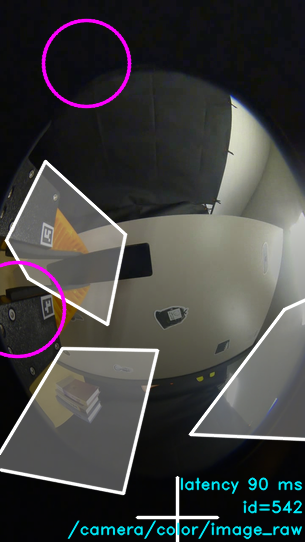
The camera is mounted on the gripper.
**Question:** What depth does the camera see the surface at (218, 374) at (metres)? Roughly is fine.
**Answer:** The surface at (218, 374) sits about 1.4 m away.

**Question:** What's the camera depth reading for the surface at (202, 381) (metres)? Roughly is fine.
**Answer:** I'd estimate 1.2 m.

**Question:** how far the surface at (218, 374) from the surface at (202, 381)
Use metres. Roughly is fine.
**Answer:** I'd say 0.4 m.

